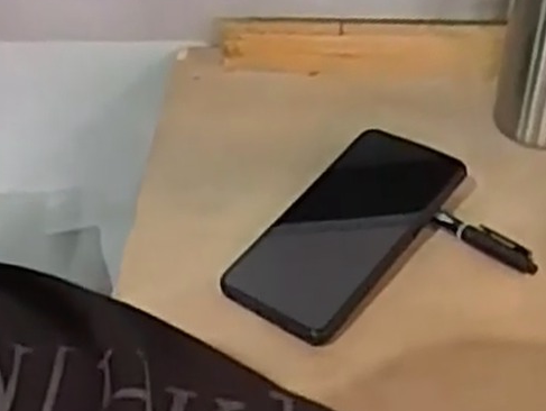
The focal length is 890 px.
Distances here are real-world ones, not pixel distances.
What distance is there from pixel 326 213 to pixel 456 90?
7.58 inches

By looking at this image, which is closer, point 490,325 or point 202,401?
point 202,401

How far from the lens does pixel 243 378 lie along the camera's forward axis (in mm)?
210

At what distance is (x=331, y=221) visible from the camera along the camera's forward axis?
0.815 m

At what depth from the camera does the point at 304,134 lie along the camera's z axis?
24.12 inches

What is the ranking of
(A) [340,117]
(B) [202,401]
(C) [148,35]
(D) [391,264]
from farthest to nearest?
(C) [148,35] > (A) [340,117] > (D) [391,264] > (B) [202,401]

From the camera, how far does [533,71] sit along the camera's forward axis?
61.8 centimetres

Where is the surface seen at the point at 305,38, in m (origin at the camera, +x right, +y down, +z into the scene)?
(0.025, -0.127, 0.673)

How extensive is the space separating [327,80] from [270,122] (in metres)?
0.067

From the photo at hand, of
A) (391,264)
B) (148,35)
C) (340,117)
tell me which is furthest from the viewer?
(148,35)

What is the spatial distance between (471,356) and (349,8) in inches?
11.83

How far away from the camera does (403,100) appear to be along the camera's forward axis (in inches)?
26.27

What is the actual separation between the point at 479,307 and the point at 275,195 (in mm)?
142

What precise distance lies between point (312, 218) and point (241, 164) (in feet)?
0.700

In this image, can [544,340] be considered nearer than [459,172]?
Yes

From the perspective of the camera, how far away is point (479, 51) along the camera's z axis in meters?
0.668

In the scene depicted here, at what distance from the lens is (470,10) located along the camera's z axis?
69.4 cm

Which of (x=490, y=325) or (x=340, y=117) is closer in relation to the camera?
(x=490, y=325)

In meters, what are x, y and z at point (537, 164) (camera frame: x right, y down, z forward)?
(0.174, -0.027, 0.593)

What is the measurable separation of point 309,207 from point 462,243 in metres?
0.270

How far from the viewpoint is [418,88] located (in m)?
0.671

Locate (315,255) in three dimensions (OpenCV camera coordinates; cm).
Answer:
(4.0, 4.7, 84.5)

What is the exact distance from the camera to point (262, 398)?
20.7 cm
